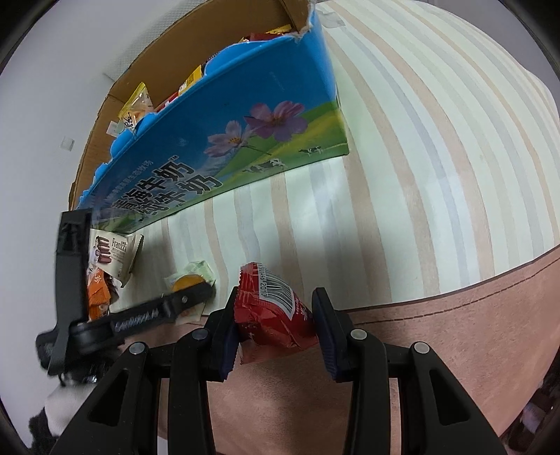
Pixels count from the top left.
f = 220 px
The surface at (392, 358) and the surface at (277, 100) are 12.7 centimetres apart.
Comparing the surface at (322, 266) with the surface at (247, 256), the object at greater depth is the surface at (247, 256).
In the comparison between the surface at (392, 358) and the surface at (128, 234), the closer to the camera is the surface at (392, 358).
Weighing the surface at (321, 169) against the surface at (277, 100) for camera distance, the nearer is the surface at (277, 100).
